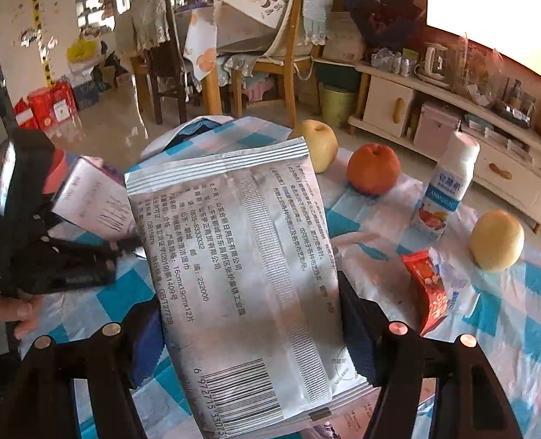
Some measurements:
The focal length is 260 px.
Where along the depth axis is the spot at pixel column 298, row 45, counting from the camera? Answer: 1.185 m
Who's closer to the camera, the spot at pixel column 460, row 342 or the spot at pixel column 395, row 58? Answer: the spot at pixel column 460, row 342
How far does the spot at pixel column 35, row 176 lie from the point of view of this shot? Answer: 0.113 m
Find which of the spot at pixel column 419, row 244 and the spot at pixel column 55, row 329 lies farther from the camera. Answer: the spot at pixel column 419, row 244
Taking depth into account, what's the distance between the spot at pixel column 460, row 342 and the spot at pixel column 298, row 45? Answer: 1.497 m
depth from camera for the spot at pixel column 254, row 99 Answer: 1.796 m
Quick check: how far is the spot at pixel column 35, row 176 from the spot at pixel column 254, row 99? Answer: 1.897 m
